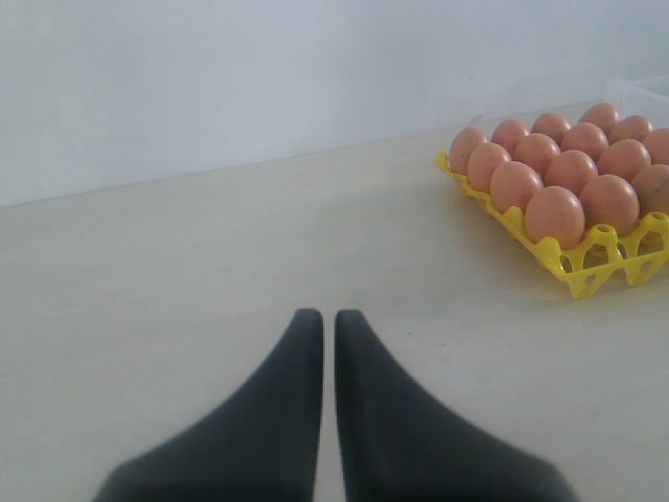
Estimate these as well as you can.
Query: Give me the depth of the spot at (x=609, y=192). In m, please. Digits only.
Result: 0.382
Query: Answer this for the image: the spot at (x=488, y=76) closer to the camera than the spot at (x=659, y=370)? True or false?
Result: False
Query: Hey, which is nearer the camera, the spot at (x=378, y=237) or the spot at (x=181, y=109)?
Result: spot at (x=378, y=237)
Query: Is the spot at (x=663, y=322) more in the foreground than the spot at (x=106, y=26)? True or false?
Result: True
